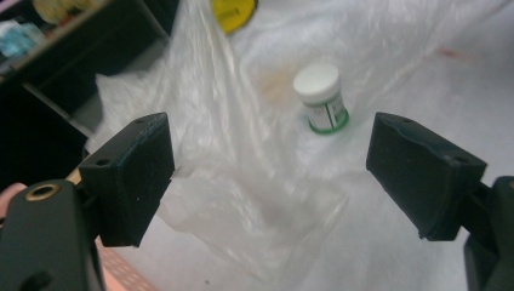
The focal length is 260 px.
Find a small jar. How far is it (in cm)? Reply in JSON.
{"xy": [317, 84], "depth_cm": 22.4}
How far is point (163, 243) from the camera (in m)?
0.248
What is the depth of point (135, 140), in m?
0.082
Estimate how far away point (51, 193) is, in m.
0.066
